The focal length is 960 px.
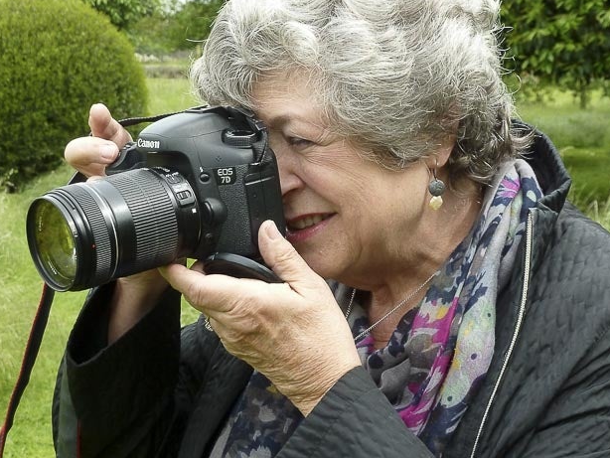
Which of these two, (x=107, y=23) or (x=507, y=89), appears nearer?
(x=507, y=89)

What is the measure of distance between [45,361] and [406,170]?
141 inches

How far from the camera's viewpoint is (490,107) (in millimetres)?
1671

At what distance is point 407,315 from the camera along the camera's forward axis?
1652mm

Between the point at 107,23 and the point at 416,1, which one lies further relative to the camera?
the point at 107,23

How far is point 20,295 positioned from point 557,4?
12.1 ft

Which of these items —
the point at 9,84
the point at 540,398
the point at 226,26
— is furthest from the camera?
the point at 9,84

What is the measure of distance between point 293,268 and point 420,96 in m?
0.36

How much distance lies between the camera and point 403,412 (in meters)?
1.55

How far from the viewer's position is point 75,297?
585cm

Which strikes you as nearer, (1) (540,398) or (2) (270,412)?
(1) (540,398)

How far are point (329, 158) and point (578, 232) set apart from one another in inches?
16.9

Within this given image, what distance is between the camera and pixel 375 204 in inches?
63.1

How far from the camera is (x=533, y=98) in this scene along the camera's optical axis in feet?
45.7

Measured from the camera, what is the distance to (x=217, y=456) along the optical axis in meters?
1.72

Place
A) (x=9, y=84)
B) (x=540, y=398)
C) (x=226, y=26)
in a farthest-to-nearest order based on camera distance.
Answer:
1. (x=9, y=84)
2. (x=226, y=26)
3. (x=540, y=398)

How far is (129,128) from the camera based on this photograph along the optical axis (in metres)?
8.22

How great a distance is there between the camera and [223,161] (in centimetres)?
159

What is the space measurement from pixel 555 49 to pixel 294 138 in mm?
4870

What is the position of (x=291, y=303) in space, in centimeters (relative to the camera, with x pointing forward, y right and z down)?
(142, -2, 11)

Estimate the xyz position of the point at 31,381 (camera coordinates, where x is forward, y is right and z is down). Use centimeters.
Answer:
(464, -132, 74)

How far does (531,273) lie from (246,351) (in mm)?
465

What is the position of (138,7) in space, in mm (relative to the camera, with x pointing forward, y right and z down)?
(12080, -2084, -2775)
